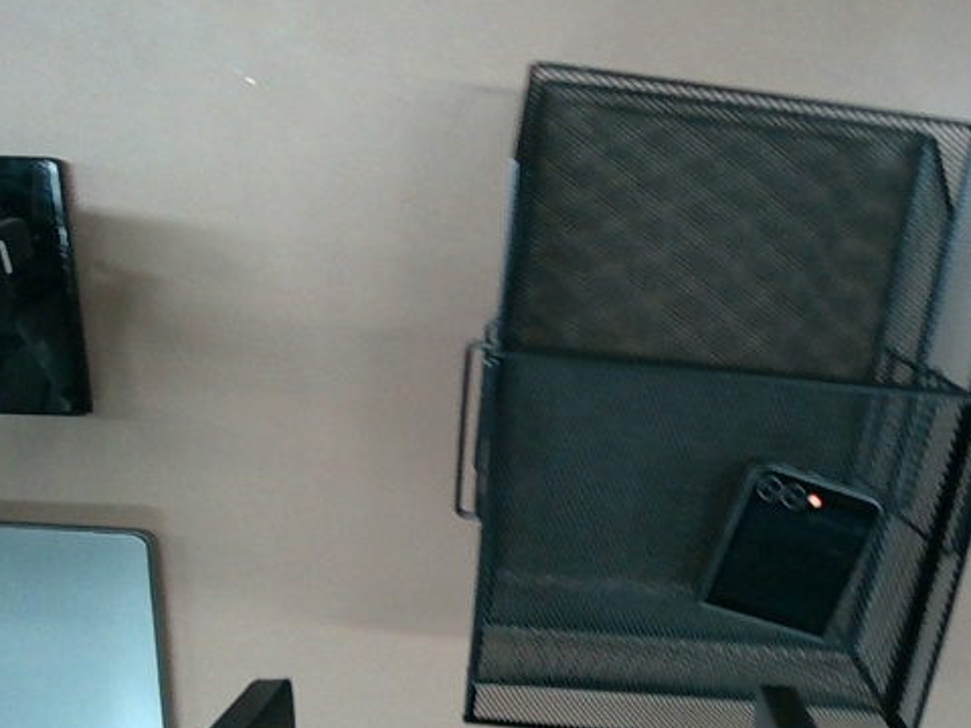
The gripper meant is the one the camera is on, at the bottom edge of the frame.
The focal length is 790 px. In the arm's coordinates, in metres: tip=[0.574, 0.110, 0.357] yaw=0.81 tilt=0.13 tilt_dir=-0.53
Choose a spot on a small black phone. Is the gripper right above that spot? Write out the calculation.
Small black phone: pixel (802, 528)
Where the gripper would land: (544, 376)
Gap right in the image ≈ 0.130 m
Gap up in the image ≈ -0.053 m
Image right, in the arm's axes = (cos(yaw), sin(yaw)) = (cos(0.81), sin(0.81)) = (0.689, 0.724)
Image up, in the arm's axes = (-sin(yaw), cos(yaw)) = (-0.724, 0.689)
Move = gap right × image right + gap up × image up = 0.130 × (0.689, 0.724) + (-0.053) × (-0.724, 0.689) = (0.128, 0.058) m
Target = tip + move = (0.574, 0.110) + (0.128, 0.058) = (0.702, 0.168) m
Length of the move = √(0.128² + 0.058²) = 0.141 m
Lined up (within 0.02 m)? 0.141 ≥ 0.02, so no
